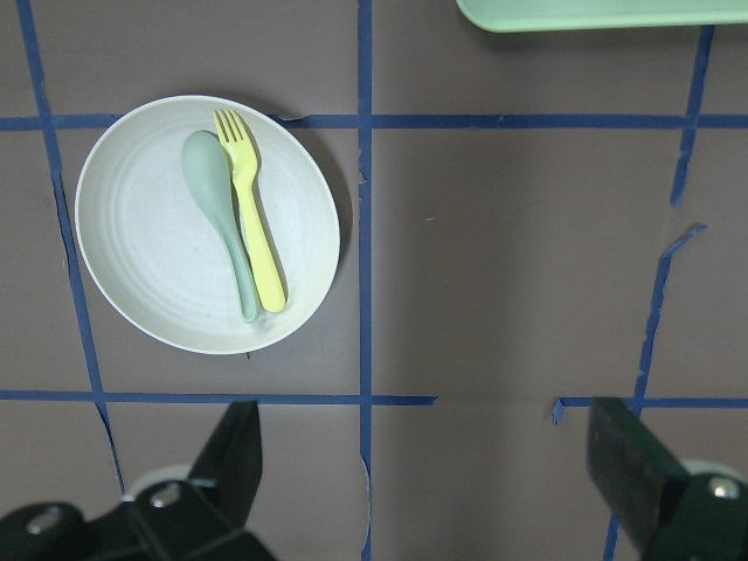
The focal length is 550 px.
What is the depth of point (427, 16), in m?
0.383
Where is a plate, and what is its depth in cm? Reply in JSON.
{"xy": [154, 254], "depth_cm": 44.0}
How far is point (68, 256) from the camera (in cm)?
44.8
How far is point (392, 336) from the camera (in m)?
0.465
